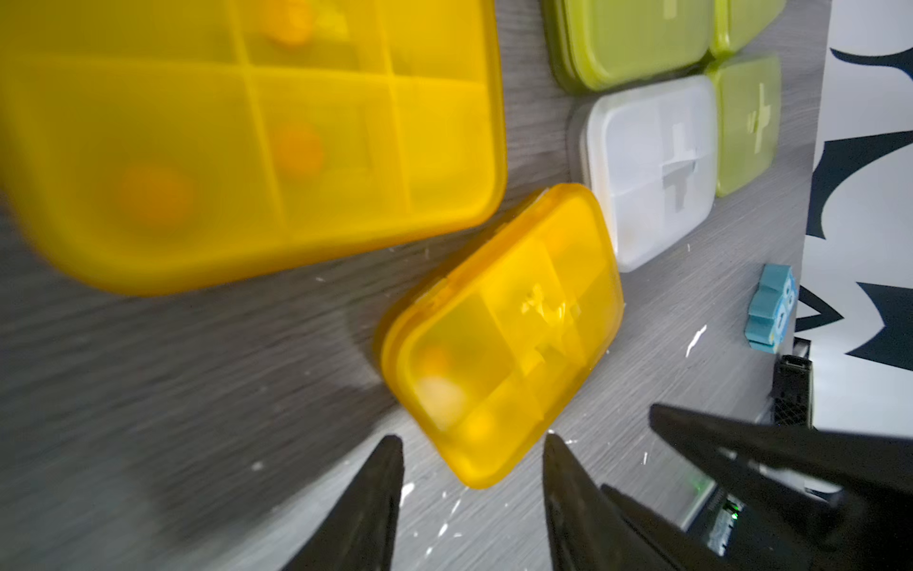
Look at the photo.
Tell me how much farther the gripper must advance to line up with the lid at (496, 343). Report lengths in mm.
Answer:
11 mm forward.
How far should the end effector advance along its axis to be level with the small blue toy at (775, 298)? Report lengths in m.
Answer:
Roughly 0.188 m.
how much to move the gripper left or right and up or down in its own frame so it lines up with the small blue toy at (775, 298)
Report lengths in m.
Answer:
It's 0.284 m to the right and 0.061 m down.
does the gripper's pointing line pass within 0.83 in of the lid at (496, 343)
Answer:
Nope
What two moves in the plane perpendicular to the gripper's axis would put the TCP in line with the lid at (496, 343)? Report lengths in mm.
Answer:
To line the gripper up with the lid at (496, 343) in its own frame, it should move 9 mm to the right and 31 mm up.
